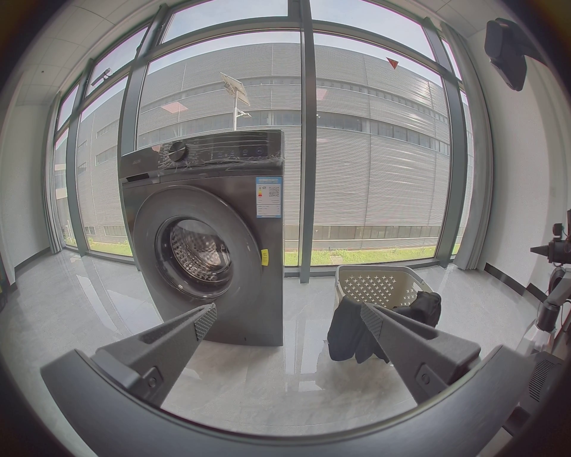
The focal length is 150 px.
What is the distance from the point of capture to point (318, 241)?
1165 mm

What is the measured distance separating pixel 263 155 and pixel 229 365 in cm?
78.1

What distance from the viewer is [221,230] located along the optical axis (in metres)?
0.397

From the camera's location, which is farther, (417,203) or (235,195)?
(417,203)

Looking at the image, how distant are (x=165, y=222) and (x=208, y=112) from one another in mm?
937

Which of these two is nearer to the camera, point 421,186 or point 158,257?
point 158,257

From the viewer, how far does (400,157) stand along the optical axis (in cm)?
97.3

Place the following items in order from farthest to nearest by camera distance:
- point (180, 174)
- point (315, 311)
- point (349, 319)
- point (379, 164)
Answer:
point (379, 164) > point (315, 311) > point (349, 319) > point (180, 174)

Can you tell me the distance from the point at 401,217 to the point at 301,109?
3.787 ft

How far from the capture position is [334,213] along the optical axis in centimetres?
110.0

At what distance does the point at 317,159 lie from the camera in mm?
988

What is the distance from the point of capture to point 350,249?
1189 millimetres

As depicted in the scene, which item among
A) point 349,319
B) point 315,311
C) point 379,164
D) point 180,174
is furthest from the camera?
point 379,164

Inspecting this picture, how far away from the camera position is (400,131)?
2.974 ft

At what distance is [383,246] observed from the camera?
119.1cm

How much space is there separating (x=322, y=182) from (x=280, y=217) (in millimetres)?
736

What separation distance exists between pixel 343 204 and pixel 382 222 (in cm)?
37.6

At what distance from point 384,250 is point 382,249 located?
0.037 m

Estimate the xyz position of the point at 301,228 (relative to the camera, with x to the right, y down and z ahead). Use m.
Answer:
(0.105, 0.001, 0.999)

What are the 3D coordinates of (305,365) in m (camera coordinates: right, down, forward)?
(0.084, 0.568, 0.505)

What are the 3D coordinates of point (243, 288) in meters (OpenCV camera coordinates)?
(-0.128, 0.188, 0.450)

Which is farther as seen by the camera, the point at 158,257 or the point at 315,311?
the point at 315,311

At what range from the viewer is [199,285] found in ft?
1.737
